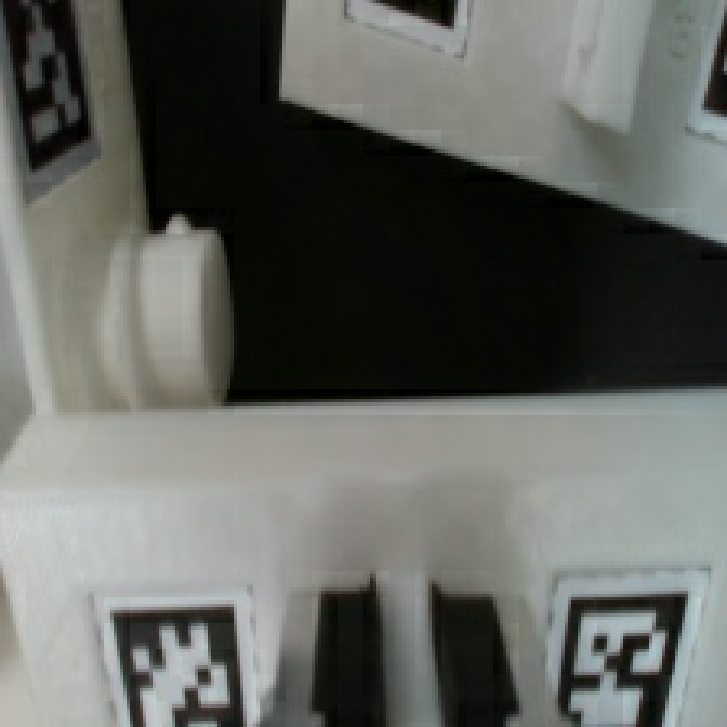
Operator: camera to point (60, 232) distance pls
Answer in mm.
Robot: Around 96 millimetres.
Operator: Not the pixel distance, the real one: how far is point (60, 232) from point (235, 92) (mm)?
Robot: Around 44 millimetres.
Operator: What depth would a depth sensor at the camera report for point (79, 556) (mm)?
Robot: Around 71 millimetres.
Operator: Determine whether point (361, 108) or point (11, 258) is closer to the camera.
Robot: Point (11, 258).
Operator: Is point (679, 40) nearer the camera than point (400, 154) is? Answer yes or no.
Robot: Yes.
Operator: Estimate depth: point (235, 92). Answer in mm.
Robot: Around 124 millimetres.
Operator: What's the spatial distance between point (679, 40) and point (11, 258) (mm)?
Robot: Around 129 millimetres.
